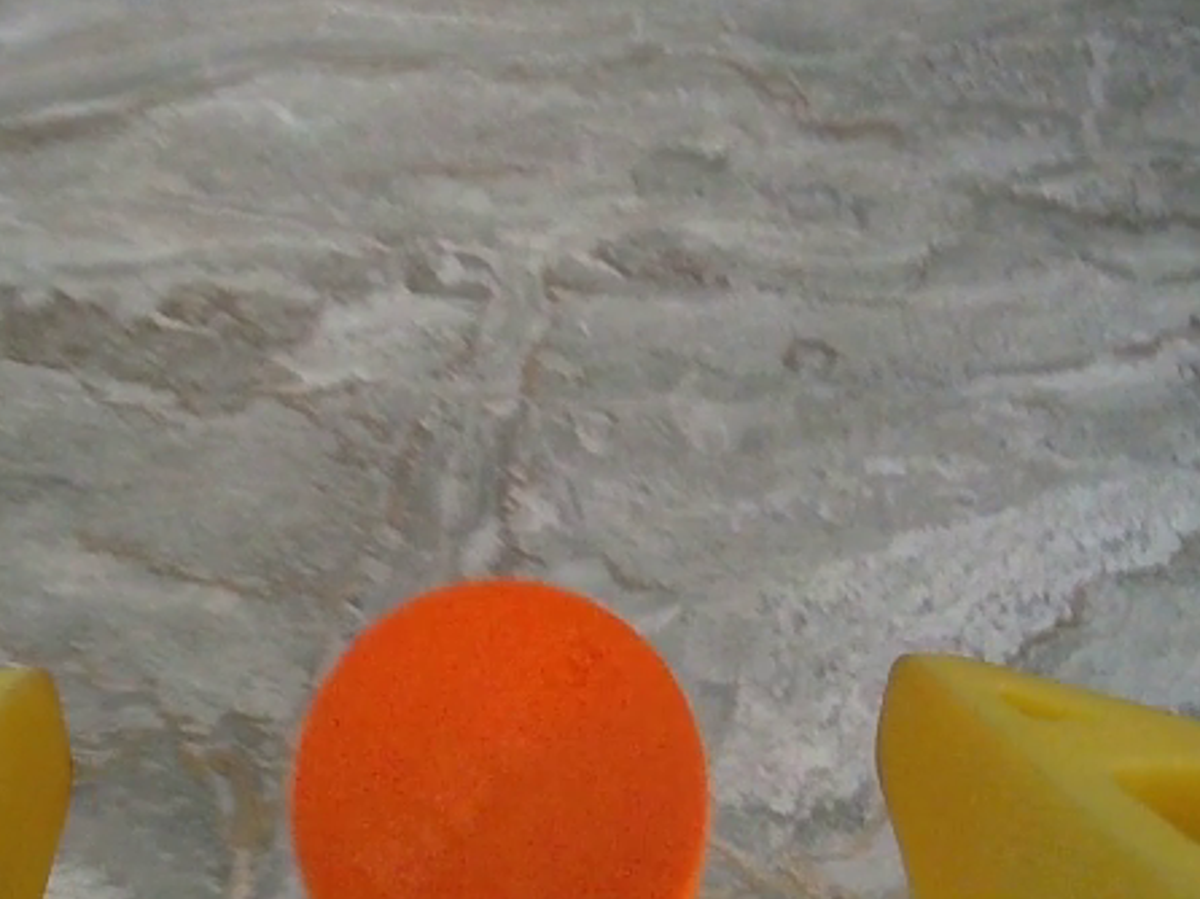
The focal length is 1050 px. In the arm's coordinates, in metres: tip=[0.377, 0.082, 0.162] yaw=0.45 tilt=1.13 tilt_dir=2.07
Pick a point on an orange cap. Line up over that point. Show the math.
Orange cap: pixel (501, 781)
Going straight down, the gripper lands at: (503, 804)
Gap right in the image ≈ -0.001 m
Gap up in the image ≈ 0.003 m
Image right, in the arm's axes = (cos(yaw), sin(yaw)) = (cos(0.45), sin(0.45)) = (0.900, 0.435)
Image up, in the arm's axes = (-sin(yaw), cos(yaw)) = (-0.435, 0.900)
Move = gap right × image right + gap up × image up = -0.001 × (0.900, 0.435) + 0.003 × (-0.435, 0.900) = (-0.002, 0.002) m
Target = tip + move = (0.377, 0.082) + (-0.002, 0.002) = (0.375, 0.084) m
Distance to move = √((-0.002)² + 0.002²) = 0.003 m
Lined up before moving (within 0.02 m)? 0.003 < 0.02, so yes
